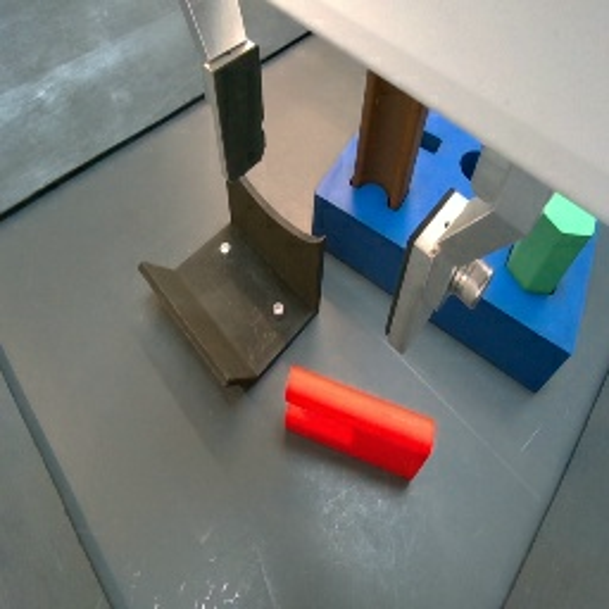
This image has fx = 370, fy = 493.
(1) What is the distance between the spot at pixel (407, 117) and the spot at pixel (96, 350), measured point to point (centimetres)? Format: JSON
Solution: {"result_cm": 29.8}
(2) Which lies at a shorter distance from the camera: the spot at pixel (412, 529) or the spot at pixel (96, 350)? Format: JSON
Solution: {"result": "spot at pixel (412, 529)"}
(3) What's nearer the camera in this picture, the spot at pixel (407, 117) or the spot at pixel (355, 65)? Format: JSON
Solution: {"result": "spot at pixel (407, 117)"}
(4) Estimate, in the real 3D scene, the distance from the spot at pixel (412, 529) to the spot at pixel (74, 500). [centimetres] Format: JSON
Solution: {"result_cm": 24.3}
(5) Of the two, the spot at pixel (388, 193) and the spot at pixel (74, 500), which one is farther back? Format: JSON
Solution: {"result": "spot at pixel (388, 193)"}
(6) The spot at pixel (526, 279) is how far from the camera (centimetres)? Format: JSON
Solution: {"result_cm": 29.4}
